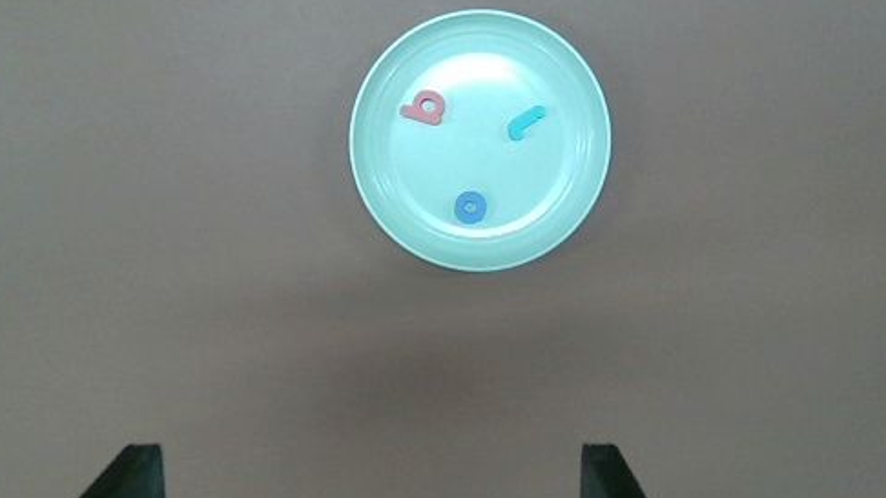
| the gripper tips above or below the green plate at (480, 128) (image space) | below |
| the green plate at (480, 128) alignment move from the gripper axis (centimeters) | 5.7 right; 7.7 up |
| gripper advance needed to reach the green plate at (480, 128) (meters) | 0.399 |
